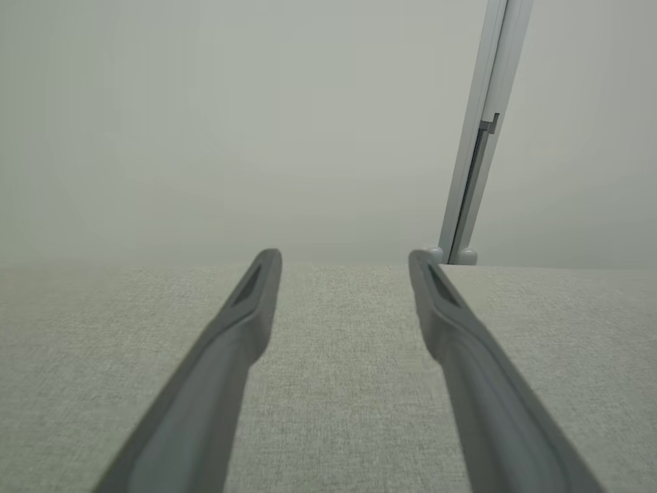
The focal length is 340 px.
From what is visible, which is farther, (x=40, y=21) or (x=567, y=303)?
(x=40, y=21)

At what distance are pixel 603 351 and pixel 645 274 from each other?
0.216 metres

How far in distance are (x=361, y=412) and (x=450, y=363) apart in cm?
14.5

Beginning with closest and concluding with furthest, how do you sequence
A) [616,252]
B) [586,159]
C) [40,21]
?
[40,21] → [586,159] → [616,252]

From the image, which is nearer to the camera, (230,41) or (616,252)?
(230,41)

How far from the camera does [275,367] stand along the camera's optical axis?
23.2cm

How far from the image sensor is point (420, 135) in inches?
22.51

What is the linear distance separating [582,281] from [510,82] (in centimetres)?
36.0

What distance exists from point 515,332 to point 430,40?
0.461 m

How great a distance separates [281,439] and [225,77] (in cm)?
53.5

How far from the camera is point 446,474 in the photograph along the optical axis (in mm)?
167

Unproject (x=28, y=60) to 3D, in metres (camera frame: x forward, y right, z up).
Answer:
(0.535, -0.476, 0.295)

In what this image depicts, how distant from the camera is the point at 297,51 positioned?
51.9 centimetres

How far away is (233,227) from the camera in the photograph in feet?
2.186

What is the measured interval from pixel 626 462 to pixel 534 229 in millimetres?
568

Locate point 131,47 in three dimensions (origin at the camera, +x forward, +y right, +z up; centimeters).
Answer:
(52.4, -30.5, 30.8)

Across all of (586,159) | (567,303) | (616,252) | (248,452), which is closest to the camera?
(248,452)

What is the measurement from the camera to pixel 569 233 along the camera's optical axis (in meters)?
0.651

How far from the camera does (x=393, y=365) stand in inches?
9.15

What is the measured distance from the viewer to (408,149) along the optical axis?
22.99 inches

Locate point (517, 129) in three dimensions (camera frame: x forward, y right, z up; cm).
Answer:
(56.0, 33.3, 20.7)

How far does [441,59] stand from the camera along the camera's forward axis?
1.689ft
